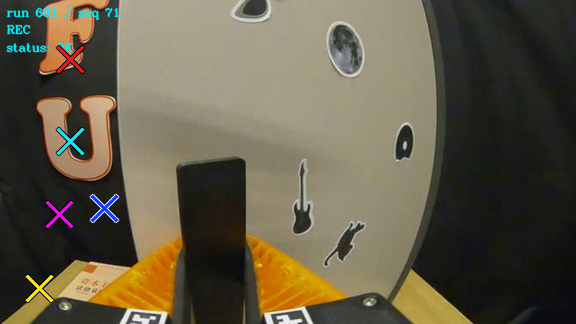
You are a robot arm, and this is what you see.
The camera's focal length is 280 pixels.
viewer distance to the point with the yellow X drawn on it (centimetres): 61.9
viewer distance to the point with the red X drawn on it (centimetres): 57.4
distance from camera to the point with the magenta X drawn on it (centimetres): 67.5
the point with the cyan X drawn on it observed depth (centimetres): 62.3
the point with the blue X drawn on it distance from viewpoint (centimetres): 68.9
